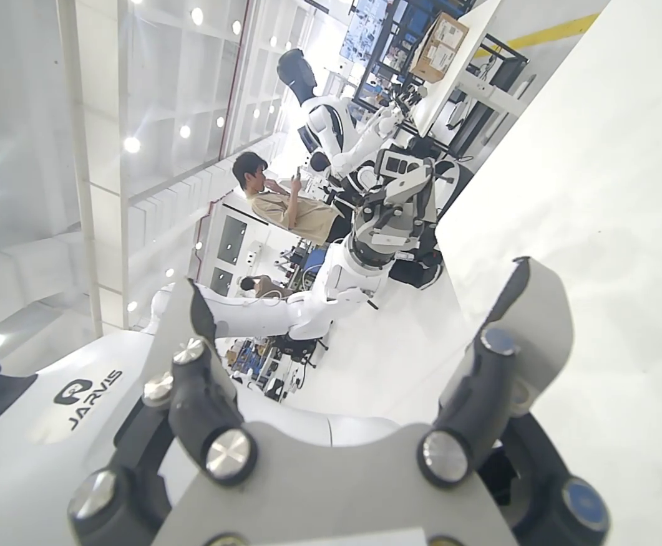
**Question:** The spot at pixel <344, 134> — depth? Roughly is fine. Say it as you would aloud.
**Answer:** One hundred fifty-seven centimetres

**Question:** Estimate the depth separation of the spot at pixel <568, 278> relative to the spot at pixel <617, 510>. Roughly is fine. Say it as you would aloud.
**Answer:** Ten centimetres

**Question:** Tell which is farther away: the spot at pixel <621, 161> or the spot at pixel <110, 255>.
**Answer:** The spot at pixel <110, 255>

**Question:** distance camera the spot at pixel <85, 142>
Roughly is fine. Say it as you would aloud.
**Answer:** Three hundred seven centimetres

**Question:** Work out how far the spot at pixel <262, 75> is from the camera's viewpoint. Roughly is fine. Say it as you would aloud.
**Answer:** Five hundred thirty-seven centimetres

